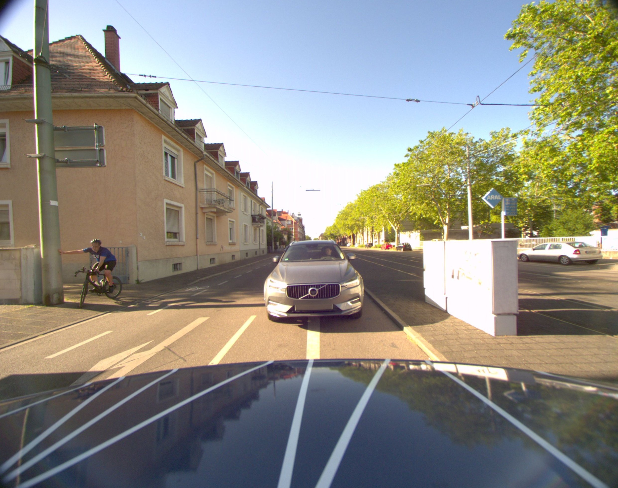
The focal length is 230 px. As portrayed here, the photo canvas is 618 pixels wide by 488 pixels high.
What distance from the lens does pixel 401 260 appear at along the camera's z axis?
18.0 m

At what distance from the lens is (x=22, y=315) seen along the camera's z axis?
18.2 ft

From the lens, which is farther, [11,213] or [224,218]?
[224,218]

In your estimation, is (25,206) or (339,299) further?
(25,206)

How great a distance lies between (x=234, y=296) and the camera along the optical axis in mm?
7571

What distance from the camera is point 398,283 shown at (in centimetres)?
833

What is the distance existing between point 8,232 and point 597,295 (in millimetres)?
20338

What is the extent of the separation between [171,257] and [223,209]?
17.6 ft

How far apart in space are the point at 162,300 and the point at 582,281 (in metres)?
14.5

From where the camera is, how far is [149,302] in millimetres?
7242

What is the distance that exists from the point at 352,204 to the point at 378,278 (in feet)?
223

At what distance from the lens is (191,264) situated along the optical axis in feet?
43.9

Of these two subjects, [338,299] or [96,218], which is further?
[96,218]

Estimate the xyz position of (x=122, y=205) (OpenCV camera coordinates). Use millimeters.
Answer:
(-7620, -1557, 9308)

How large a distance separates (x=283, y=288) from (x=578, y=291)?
8607 mm

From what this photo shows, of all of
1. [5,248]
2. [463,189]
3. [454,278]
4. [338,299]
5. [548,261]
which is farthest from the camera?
[463,189]

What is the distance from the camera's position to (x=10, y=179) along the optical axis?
9367 mm

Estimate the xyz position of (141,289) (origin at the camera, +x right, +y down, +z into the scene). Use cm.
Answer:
(-658, 179, 894)

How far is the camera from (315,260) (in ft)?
23.7

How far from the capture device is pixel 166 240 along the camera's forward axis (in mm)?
11396

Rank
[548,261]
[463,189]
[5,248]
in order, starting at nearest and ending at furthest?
[5,248], [548,261], [463,189]

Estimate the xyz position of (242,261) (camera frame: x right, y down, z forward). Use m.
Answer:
(-6.27, 1.69, 21.14)

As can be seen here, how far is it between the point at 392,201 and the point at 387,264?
2755 centimetres
